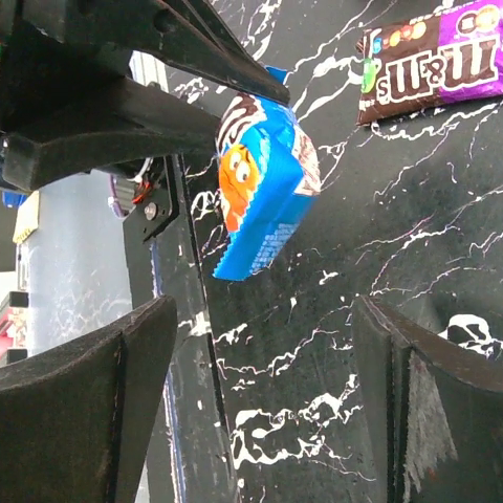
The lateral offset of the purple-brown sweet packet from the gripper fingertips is 4.1 inches to the right.
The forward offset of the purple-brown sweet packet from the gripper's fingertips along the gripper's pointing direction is 5.3 inches.
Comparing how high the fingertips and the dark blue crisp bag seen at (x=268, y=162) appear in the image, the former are lower.
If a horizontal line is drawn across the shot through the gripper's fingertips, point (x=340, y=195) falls above it.
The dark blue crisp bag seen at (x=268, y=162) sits 1.9 inches from the gripper's fingertips.
